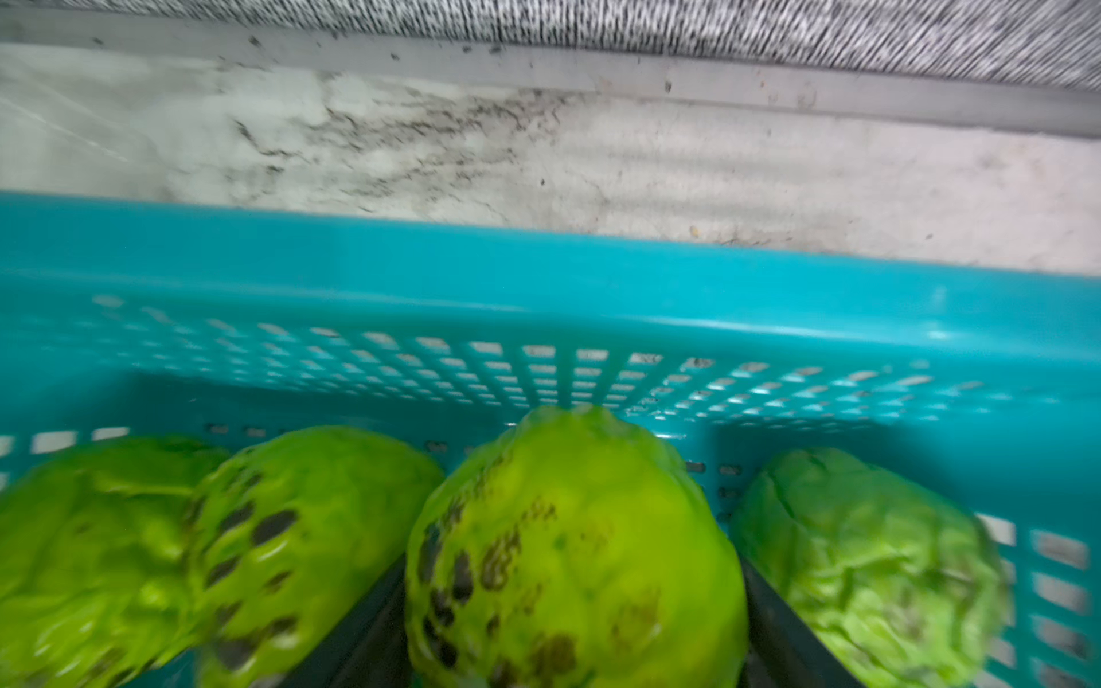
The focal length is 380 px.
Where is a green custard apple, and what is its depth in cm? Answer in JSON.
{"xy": [575, 571], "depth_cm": 5.7}
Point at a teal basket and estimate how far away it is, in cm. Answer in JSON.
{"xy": [227, 325], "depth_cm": 7.3}
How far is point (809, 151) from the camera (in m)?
0.152
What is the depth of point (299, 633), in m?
0.080
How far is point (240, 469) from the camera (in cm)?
9.7
